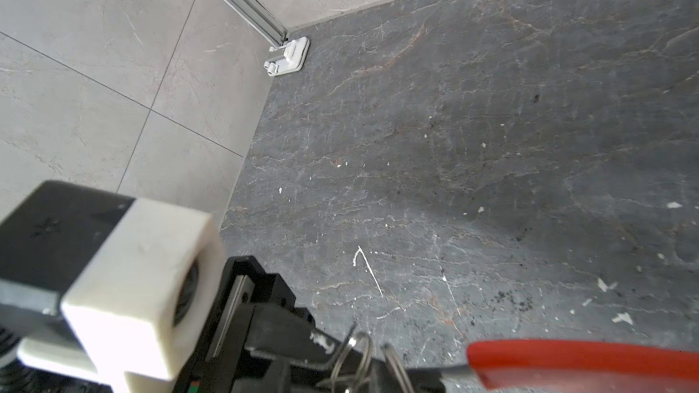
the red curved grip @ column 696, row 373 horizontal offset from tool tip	Right: 3.3 in.
